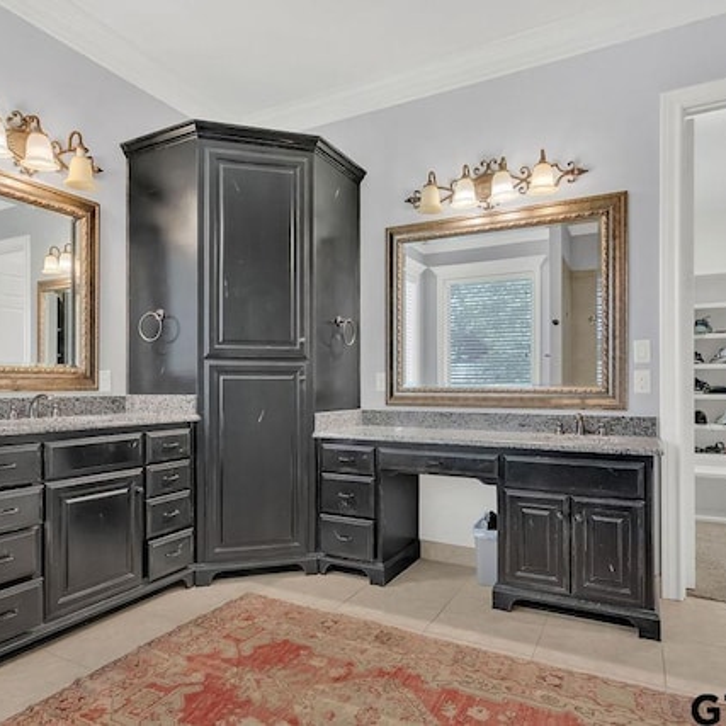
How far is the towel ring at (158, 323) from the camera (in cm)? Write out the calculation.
Edge pixels: (151, 310), (151, 343)
Real size ~ 19.2 cm
Size in pixels = 343 - 310 = 33 px
Focal length ~ 580 px
Distance = focal length * real size / size in pixels = 580 * 19.2 / 33 = 337.5 cm
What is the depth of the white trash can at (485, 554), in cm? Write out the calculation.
Edge pixels: (487, 511), (487, 587)
Real size ~ 40.7 cm
Size in pixels = 587 - 511 = 76 px
Distance = focal length * real size / size in pixels = 580 * 40.7 / 76 = 310.6 cm
